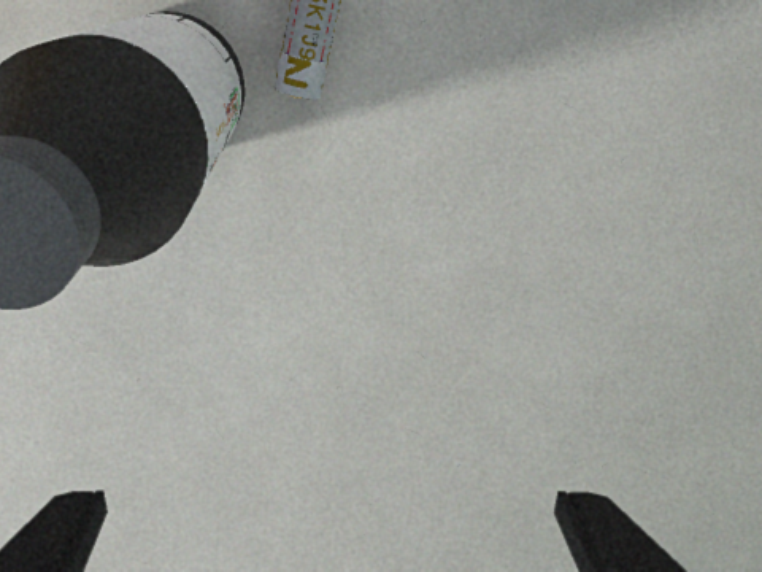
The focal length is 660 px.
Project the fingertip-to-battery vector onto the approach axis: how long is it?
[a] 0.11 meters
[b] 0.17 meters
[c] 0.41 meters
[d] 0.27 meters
[b] 0.17 meters

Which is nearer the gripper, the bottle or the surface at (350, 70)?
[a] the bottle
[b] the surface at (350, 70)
[a] the bottle

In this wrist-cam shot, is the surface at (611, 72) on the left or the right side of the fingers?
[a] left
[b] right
[b] right

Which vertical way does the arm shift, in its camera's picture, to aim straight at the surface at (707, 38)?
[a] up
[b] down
[a] up

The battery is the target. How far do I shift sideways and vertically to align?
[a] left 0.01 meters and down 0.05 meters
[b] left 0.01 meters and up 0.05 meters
[b] left 0.01 meters and up 0.05 meters

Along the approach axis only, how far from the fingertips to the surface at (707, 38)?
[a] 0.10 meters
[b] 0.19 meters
[b] 0.19 meters

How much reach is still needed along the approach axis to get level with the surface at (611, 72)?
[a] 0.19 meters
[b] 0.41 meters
[a] 0.19 meters

